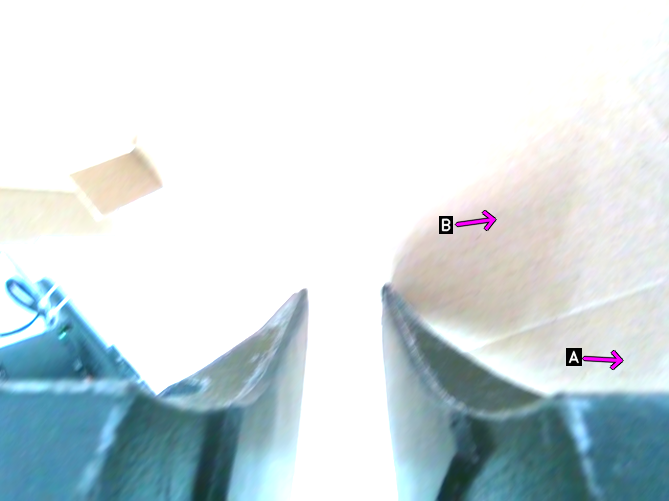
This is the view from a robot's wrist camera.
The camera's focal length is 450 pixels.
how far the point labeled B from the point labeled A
4.6 cm or so.

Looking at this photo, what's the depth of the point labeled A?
10.6 cm.

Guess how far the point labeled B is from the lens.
12.0 cm from the camera.

